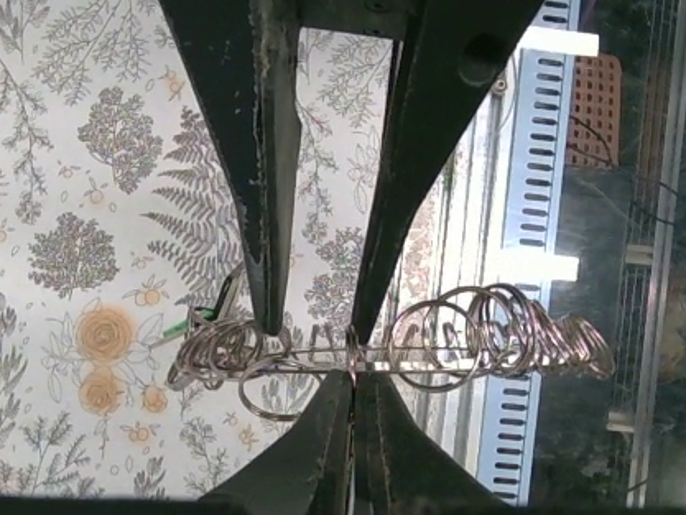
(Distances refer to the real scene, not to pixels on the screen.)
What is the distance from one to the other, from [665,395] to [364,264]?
40.8cm

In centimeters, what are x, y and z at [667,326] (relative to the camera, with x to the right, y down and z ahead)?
(24.1, 5.1, 46.4)

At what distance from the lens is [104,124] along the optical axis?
0.47 m

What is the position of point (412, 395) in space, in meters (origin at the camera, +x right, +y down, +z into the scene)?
(0.050, 0.100, 0.455)

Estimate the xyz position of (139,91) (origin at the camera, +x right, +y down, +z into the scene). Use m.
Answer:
(-0.145, -0.117, 0.467)

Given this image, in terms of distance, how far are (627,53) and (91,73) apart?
1.286 feet

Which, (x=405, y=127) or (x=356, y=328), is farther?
(x=356, y=328)

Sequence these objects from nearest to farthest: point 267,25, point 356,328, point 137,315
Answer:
point 267,25
point 356,328
point 137,315

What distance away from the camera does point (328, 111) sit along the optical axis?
0.47 meters

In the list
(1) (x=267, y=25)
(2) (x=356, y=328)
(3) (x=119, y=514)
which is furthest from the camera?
(2) (x=356, y=328)

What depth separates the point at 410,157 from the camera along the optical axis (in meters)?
0.12

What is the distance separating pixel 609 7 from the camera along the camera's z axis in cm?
48.2

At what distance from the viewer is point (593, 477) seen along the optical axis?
45.4 cm

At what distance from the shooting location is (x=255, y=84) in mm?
117

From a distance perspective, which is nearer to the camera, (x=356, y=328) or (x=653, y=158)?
(x=356, y=328)

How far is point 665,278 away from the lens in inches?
18.36

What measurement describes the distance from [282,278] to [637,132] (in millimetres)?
411

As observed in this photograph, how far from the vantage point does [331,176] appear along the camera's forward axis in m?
0.47

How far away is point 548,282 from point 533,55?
0.17 metres

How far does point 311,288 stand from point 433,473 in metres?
0.38

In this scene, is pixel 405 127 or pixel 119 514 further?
pixel 405 127

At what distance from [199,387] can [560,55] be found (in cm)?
35.7

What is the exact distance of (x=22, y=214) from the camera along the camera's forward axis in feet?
1.51
